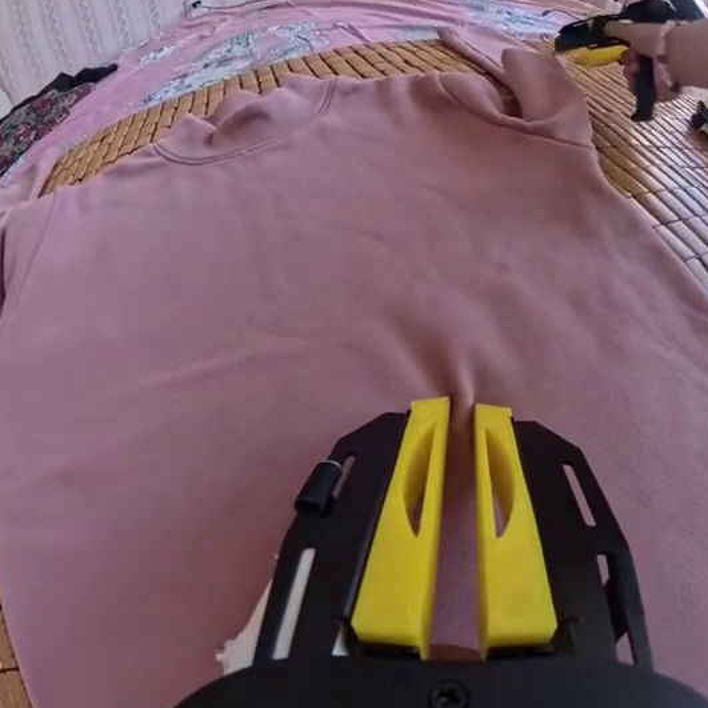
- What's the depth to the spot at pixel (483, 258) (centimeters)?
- Looks like 19 centimeters.
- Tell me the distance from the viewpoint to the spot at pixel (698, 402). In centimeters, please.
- About 13 centimeters from the camera.
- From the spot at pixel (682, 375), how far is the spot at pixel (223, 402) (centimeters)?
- My estimate is 22 centimeters.
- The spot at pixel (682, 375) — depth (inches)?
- Depth: 5 inches.
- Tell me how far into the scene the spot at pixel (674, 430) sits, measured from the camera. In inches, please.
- Maybe 5 inches.
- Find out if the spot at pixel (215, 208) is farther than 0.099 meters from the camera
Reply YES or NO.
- YES.
